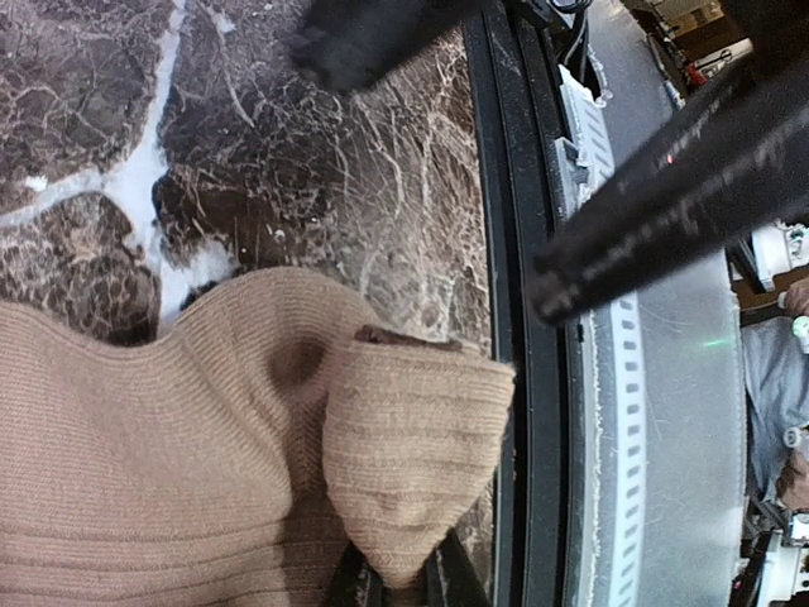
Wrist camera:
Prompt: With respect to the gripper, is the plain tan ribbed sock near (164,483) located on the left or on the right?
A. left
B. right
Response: A.

